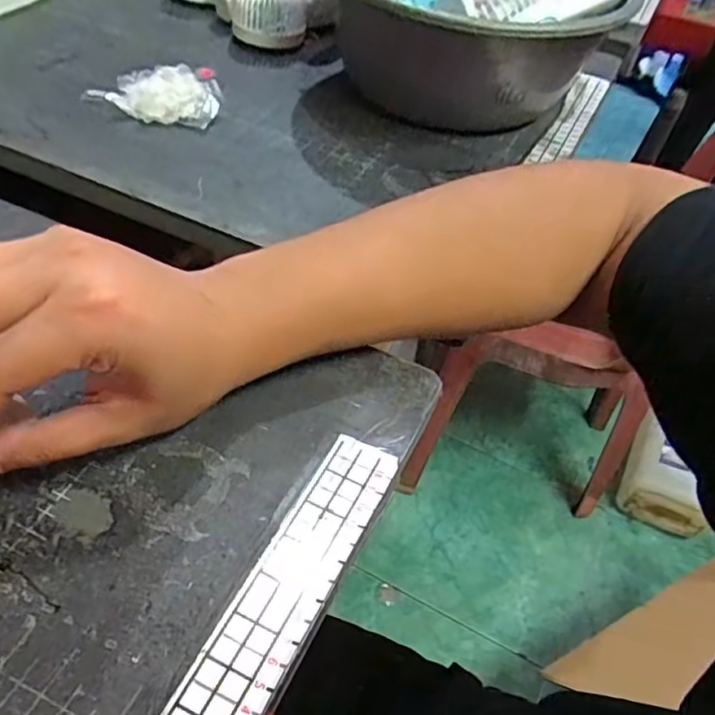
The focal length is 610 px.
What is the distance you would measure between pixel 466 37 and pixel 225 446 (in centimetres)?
32.2

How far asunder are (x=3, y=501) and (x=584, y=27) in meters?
0.45

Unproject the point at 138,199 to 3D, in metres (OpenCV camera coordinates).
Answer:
(-0.145, -0.098, 0.420)

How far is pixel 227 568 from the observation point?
0.784ft

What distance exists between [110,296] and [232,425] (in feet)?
0.33

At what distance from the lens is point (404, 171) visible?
478mm

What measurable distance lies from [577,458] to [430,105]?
1034 millimetres

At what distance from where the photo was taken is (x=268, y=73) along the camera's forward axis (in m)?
0.56

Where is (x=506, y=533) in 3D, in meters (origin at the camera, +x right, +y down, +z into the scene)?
(0.299, 0.365, 1.208)

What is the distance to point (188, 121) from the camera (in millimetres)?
491

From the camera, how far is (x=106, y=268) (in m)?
0.22

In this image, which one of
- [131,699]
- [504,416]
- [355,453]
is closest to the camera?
[131,699]

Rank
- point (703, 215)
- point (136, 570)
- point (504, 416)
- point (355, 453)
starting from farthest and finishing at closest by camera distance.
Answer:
point (504, 416)
point (703, 215)
point (355, 453)
point (136, 570)

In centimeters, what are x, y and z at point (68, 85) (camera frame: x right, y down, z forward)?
(-22.7, -20.4, 51.4)

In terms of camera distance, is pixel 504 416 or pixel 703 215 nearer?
pixel 703 215

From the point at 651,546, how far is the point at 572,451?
0.847ft

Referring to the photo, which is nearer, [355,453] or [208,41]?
[355,453]

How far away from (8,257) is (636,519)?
1.30 meters

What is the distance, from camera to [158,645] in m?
0.21

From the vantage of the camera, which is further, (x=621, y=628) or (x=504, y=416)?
(x=504, y=416)

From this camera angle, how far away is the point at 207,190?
429 mm

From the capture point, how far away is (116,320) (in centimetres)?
21.3

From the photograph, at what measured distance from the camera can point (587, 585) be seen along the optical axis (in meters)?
1.13
